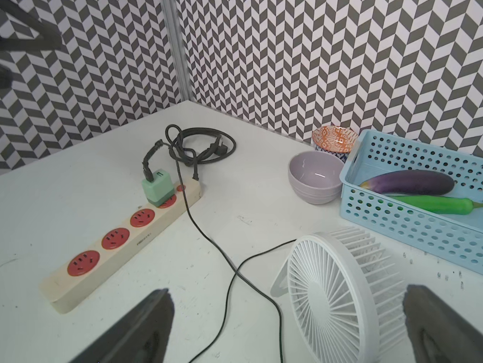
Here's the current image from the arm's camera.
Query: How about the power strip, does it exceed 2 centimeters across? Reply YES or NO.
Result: YES.
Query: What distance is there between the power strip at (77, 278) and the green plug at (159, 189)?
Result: Approximately 14.9 centimeters.
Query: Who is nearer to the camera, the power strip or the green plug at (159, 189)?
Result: The power strip.
